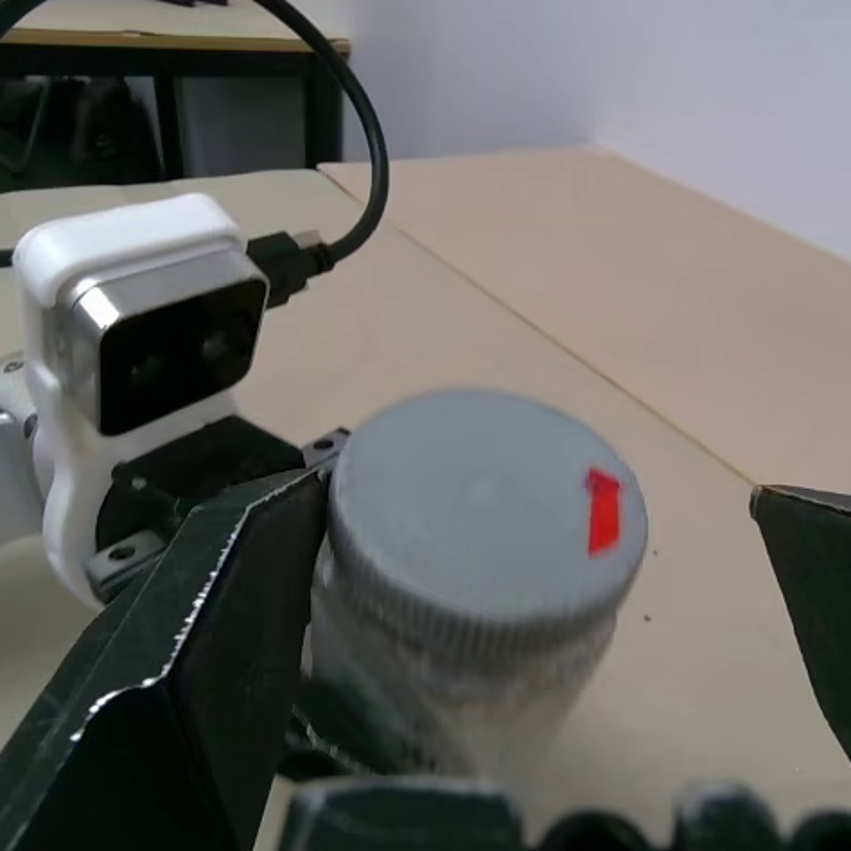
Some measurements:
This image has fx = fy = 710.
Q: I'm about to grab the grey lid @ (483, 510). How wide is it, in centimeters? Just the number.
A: 4.4
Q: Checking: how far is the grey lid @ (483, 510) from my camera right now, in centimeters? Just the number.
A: 9.8
